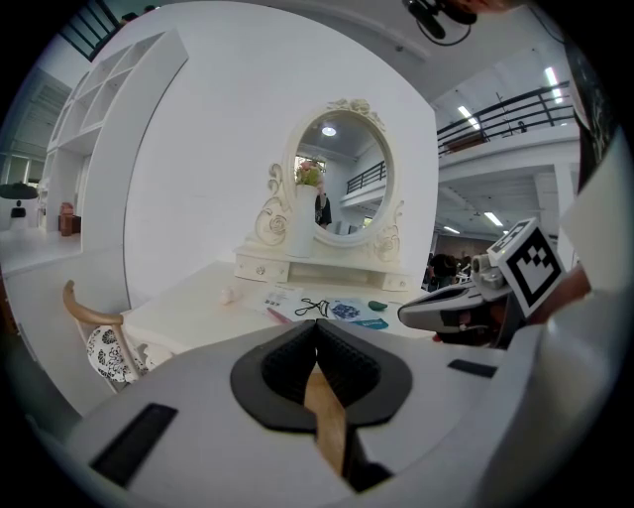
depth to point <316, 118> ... 19.8 in
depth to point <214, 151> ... 18.3 in
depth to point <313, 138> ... 21.4 in
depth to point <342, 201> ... 24.7 in
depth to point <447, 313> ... 4.6 in
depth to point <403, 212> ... 26.5 in
